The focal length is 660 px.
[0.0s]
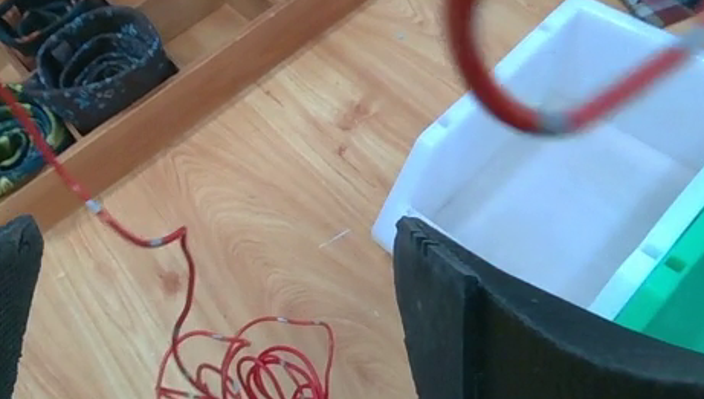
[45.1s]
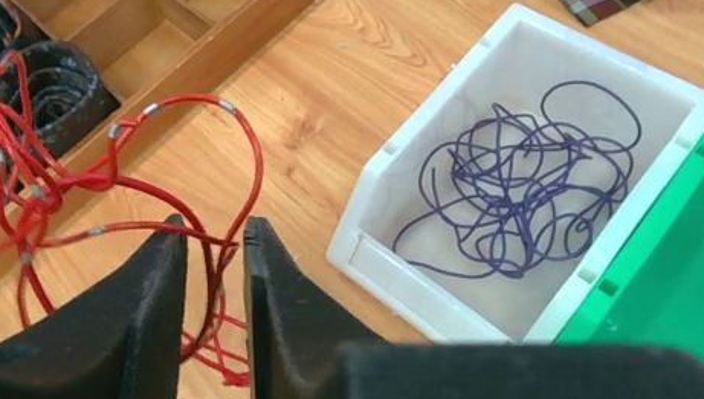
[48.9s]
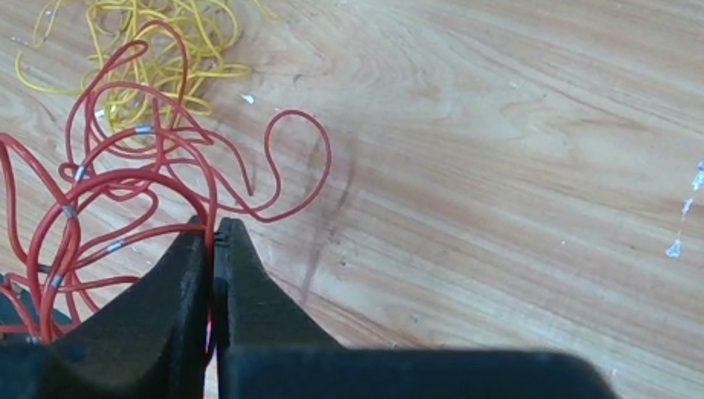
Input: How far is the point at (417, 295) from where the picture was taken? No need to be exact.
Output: roughly 0.29 meters
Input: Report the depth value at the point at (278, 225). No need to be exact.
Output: roughly 0.31 meters
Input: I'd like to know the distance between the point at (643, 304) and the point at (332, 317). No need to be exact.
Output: roughly 0.12 meters
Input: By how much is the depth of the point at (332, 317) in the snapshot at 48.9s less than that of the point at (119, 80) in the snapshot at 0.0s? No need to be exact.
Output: 0.10 meters
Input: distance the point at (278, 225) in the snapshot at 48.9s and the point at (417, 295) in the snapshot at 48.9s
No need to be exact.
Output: roughly 0.07 meters
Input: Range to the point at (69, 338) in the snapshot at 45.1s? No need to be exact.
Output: roughly 0.08 meters
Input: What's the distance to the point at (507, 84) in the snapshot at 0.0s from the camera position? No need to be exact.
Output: roughly 0.38 meters
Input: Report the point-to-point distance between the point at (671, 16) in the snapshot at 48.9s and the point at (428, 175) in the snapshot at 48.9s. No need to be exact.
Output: roughly 0.12 meters
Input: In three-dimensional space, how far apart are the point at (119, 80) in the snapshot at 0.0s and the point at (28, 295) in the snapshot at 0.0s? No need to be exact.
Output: roughly 0.29 meters
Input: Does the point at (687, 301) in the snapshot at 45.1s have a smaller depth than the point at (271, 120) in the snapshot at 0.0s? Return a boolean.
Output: true
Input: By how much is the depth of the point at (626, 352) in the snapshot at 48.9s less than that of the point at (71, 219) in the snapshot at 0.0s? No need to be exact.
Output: 0.15 meters
